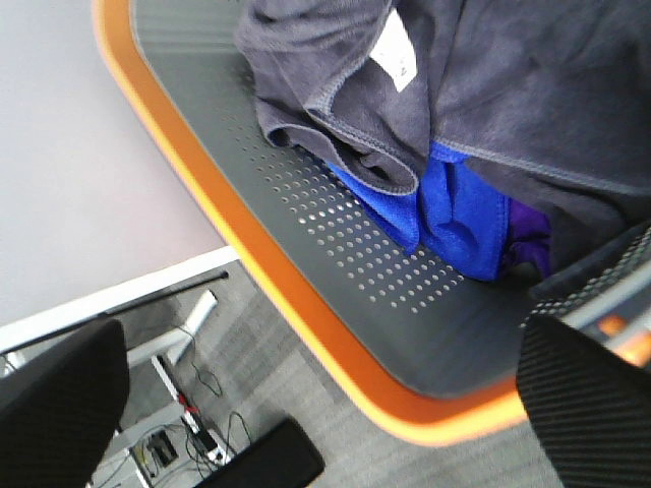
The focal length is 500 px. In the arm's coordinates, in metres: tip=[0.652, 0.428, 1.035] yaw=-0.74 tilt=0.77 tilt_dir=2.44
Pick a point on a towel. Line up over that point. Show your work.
Towel: at (529, 93)
Spot straight below the gripper: (624, 163)
Offset right in the image ~ -0.052 m
Offset up in the image ~ 0.035 m
Image right, in the arm's axes = (cos(yaw), sin(yaw)) = (cos(-0.74), sin(-0.74)) = (0.738, -0.674)
Image up, in the arm's axes = (-sin(yaw), cos(yaw)) = (0.674, 0.738)
Move = offset right * image right + offset up * image up = -0.052 * (0.738, -0.674) + 0.035 * (0.674, 0.738) = (-0.015, 0.061) m
New position = tip + move = (0.652, 0.428) + (-0.015, 0.061) = (0.637, 0.489) m
Distance to move = sqrt((-0.015)**2 + 0.061**2) = 0.063 m
Already lined up (within 0.02 m)? 0.063 >= 0.02, so no
